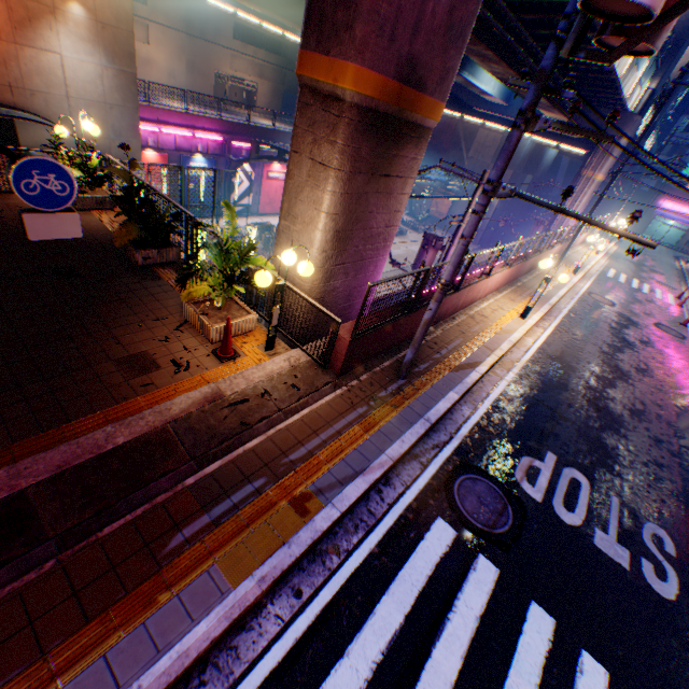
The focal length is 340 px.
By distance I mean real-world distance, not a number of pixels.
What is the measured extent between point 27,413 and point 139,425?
55.8 inches

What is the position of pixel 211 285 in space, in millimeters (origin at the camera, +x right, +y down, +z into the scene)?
(-2575, -1136, 6672)

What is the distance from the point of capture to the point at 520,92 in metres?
21.6

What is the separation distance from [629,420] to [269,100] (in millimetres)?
55996

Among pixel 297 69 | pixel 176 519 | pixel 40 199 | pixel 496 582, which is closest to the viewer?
pixel 40 199

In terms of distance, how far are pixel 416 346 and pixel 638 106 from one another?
32379 millimetres

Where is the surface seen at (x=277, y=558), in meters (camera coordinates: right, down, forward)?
(-0.82, 2.62, 4.22)

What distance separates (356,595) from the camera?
4.31m

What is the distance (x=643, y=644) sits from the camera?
15.6 ft

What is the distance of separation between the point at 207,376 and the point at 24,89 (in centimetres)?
1784

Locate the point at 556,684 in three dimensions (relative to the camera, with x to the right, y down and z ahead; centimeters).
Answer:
(253, 406, 412)

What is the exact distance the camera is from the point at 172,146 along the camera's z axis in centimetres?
2355

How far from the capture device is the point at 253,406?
585 cm

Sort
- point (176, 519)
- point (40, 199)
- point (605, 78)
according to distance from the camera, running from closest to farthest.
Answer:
1. point (40, 199)
2. point (176, 519)
3. point (605, 78)

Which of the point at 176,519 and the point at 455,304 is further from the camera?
the point at 455,304

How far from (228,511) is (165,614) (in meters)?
1.17

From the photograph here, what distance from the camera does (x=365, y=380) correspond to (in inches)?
291

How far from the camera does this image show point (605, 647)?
4590mm

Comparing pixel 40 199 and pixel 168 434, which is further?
pixel 168 434

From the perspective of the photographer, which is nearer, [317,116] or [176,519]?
[176,519]

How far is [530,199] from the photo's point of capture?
205 inches

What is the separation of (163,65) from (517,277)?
44.2 metres

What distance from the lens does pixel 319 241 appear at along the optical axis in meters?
7.08
